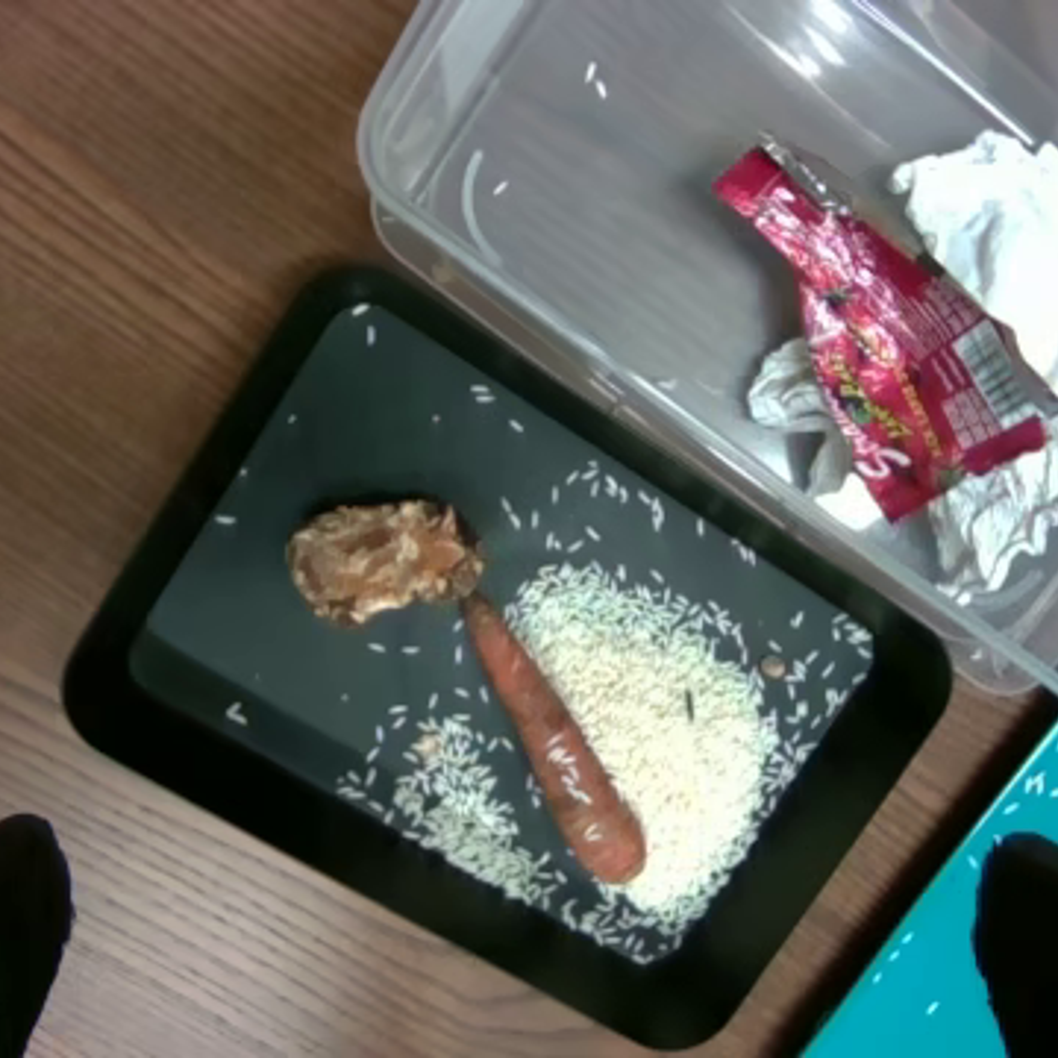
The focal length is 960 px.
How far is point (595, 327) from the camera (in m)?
0.350
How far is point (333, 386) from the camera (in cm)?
34.3
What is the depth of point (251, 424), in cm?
33.8
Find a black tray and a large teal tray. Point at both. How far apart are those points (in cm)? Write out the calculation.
Black tray: at (207, 633), depth ~ 35.2 cm
Large teal tray: at (912, 1012), depth ~ 40.8 cm
Offset across the image ~ 33.0 cm
Depth offset = 40.8 - 35.2 = 5.6 cm
Distance = sqrt(offset across the image**2 + depth offset**2) = sqrt(33.0**2 + 5.6**2) = 33.5 cm
